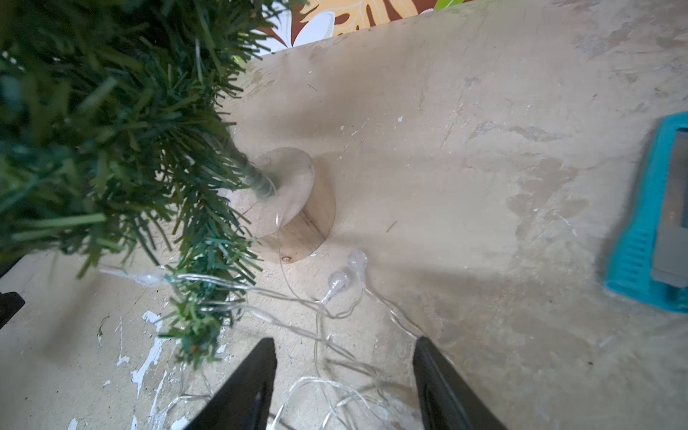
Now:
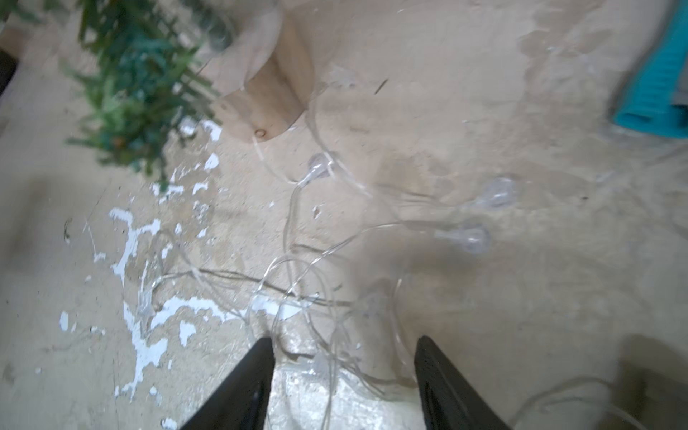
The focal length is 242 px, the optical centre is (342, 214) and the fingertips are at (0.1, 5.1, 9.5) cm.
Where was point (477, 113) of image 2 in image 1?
[477, 260]
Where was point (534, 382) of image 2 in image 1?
out of view
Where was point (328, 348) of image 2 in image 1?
out of view
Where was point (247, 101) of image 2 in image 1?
[279, 238]
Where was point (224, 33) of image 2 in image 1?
[269, 190]
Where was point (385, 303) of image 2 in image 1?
out of view
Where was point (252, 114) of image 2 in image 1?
[282, 246]
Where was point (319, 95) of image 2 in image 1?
[339, 226]
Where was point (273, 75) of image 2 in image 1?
[302, 220]
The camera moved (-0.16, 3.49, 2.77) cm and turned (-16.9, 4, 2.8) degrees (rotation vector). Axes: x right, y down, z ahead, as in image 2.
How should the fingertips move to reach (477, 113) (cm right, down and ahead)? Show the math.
Same point in image 1: (477, 260)
Lens distortion: small, but non-square pixels can throw off triangulation
Estimated depth ~ 15.6 cm
Right of the camera ~ 8.7 cm
Down from the camera ~ -6.1 cm
Offset = (right, down, depth) - fingertips = (8.7, -6.1, 15.6) - (0.1, 5.1, 9.5) = (8.6, -11.2, 6.1) cm
Between the fingers? no
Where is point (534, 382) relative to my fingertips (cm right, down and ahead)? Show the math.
Same point in image 1: out of view, so can't triangulate
Estimated depth ~ 11.9 cm
Right of the camera ~ 9.5 cm
Down from the camera ~ 7.7 cm
Offset = (right, down, depth) - fingertips = (9.5, 7.7, 11.9) - (0.1, 5.1, 9.5) = (9.4, 2.6, 2.4) cm
Between the fingers? no
